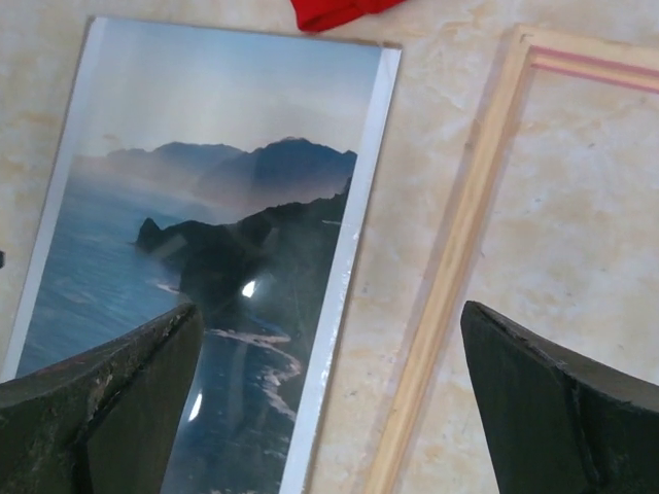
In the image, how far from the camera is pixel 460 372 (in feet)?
1.060

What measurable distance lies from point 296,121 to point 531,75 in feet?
0.613

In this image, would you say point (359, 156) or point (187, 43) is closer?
point (359, 156)

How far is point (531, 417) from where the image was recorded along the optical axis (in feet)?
0.310

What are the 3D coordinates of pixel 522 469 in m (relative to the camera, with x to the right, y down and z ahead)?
(0.044, 0.051, 0.100)

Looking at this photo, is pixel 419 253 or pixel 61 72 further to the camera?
pixel 61 72

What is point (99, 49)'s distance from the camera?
0.427 metres

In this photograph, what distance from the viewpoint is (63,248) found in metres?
0.413

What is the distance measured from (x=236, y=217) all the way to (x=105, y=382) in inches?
11.48

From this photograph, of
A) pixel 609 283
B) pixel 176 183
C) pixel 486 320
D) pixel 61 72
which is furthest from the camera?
pixel 61 72

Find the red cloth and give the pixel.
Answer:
[339, 10]

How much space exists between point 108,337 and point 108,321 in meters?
0.013

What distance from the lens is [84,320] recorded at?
399 millimetres

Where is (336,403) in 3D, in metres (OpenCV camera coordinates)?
(0.005, 0.121, 0.343)

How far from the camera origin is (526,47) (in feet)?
1.092

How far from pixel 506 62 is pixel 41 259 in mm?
438

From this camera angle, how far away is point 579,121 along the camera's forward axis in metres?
0.319

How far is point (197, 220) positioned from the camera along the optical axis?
0.382 m
